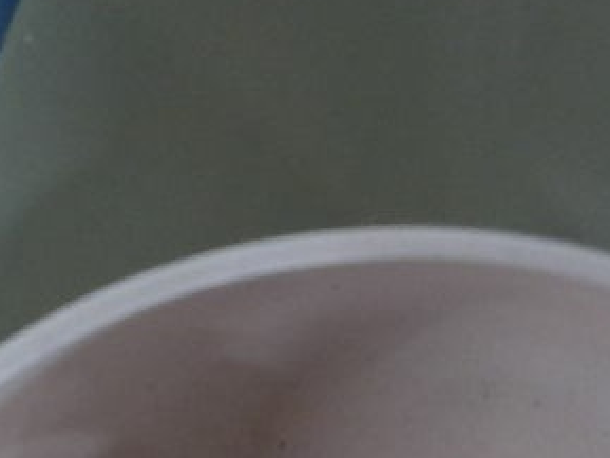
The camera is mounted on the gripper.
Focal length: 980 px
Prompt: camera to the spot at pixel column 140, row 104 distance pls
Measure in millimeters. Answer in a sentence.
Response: The spot at pixel column 140, row 104 lies at roughly 163 mm from the camera.

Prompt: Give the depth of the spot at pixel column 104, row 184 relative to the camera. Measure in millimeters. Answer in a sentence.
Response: The distance between the lens and the spot at pixel column 104, row 184 is 164 mm.

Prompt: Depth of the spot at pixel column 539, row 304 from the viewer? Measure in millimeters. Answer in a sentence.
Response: Seen from the camera, the spot at pixel column 539, row 304 lies at a depth of 158 mm.

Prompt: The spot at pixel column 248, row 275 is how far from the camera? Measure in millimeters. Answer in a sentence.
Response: The spot at pixel column 248, row 275 sits 153 mm from the camera.

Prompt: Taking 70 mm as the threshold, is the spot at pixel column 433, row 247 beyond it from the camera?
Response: Yes

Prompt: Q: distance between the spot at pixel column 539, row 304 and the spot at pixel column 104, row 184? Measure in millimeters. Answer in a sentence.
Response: Going straight from the spot at pixel column 539, row 304 to the spot at pixel column 104, row 184 covers 74 mm.

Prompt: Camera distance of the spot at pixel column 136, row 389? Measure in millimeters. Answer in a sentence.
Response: The camera is separated from the spot at pixel column 136, row 389 by 157 mm.

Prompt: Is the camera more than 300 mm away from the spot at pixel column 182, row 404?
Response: No

